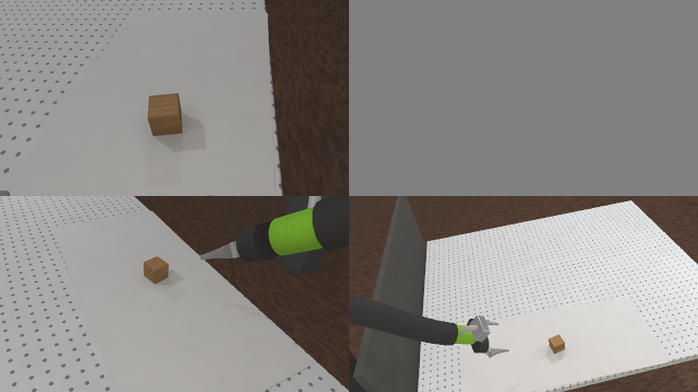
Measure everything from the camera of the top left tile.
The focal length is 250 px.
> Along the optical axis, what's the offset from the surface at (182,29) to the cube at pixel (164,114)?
approximately -22.0 cm
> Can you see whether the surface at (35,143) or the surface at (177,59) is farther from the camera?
the surface at (177,59)
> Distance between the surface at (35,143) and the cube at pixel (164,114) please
approximately 19.9 cm
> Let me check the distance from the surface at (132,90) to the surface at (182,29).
approximately 19.9 cm
